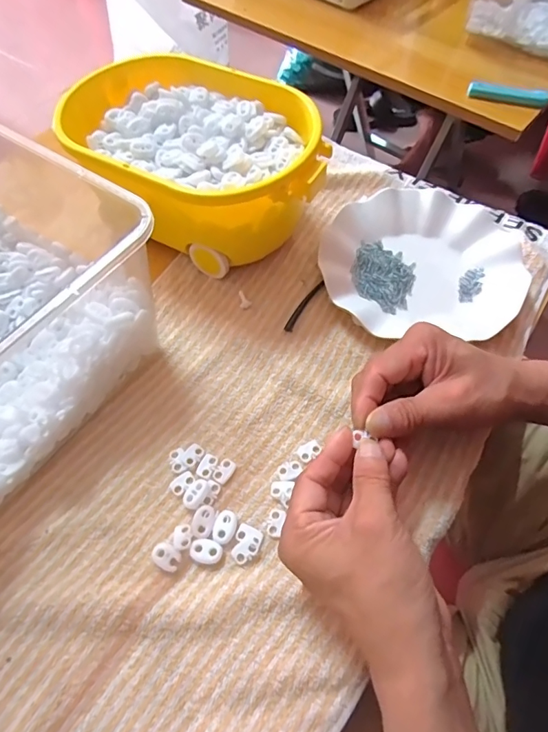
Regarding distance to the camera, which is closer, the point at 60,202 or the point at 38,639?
the point at 38,639

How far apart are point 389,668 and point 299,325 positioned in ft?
0.859

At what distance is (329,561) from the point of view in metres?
0.242

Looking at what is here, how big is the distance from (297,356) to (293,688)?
0.764ft

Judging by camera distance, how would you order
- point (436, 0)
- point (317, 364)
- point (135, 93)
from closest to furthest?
point (317, 364)
point (135, 93)
point (436, 0)

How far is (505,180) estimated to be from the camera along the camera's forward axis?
4.212ft

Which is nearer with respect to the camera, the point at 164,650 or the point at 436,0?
the point at 164,650

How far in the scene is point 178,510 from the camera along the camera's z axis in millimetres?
323

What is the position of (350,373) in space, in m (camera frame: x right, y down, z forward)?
(0.065, 0.007, 0.376)

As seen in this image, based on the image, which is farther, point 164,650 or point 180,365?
point 180,365

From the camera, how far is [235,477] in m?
0.334

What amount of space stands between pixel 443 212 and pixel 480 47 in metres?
0.398

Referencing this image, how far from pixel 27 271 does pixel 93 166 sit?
4.06 inches

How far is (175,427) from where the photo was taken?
1.160 feet

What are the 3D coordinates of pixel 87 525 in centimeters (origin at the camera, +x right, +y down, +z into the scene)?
(-13.3, 11.3, 31.5)

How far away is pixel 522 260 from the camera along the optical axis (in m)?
0.413

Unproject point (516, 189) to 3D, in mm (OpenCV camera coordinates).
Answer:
(703, -509, 1285)

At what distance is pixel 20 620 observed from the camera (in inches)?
11.35

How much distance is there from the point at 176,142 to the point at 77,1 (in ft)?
6.603

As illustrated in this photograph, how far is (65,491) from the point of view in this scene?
330 millimetres

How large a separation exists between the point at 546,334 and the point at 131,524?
3.307 feet

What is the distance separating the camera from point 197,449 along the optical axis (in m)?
0.342

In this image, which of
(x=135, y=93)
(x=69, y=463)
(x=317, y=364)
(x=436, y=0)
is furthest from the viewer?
(x=436, y=0)
